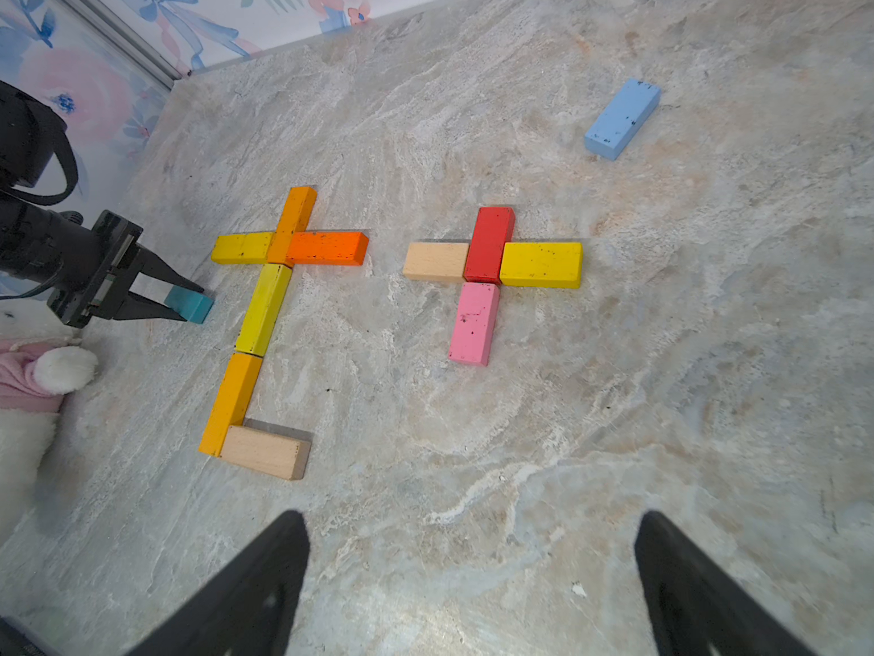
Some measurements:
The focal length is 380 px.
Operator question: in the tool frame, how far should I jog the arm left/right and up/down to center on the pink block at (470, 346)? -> Left by 0.6 cm and down by 6.5 cm
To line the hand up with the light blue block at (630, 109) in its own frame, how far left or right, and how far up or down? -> Right by 12.4 cm and up by 8.8 cm
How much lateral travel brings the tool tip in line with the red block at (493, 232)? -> Right by 1.2 cm
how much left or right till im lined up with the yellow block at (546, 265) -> Right by 5.2 cm
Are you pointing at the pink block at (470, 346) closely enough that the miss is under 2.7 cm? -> No
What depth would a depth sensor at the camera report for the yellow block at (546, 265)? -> 29.5 cm
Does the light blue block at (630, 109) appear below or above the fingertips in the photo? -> Above
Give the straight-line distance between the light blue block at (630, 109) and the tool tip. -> 32.6 cm
